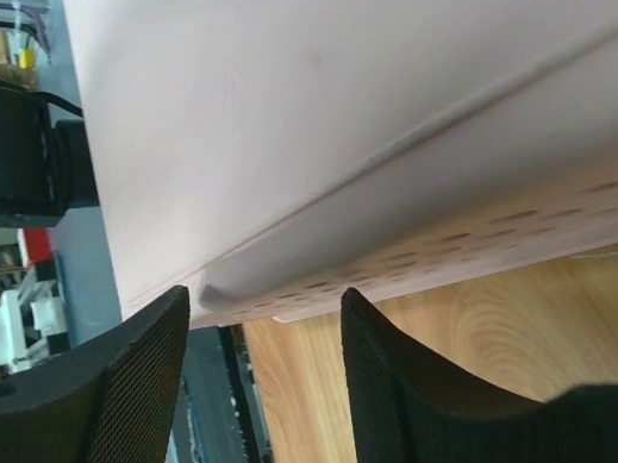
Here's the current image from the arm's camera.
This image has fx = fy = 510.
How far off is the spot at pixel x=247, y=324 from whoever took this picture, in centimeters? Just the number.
30.1
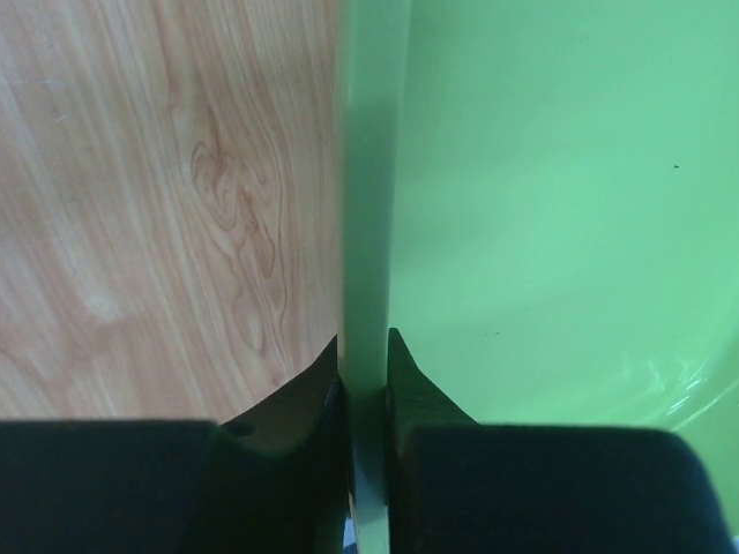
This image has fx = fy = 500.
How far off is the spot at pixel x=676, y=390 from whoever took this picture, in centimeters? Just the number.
29.0
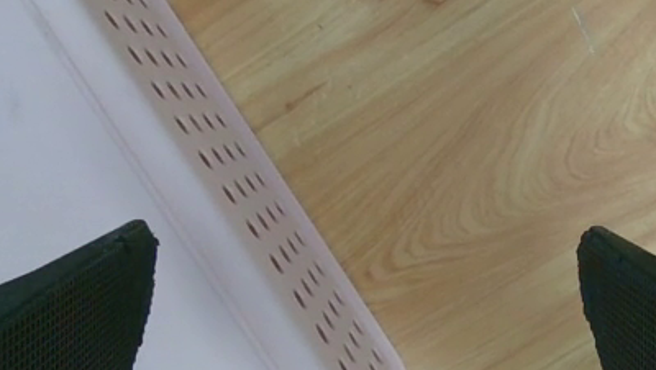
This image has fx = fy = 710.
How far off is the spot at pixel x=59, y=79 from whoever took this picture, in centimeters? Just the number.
23.2
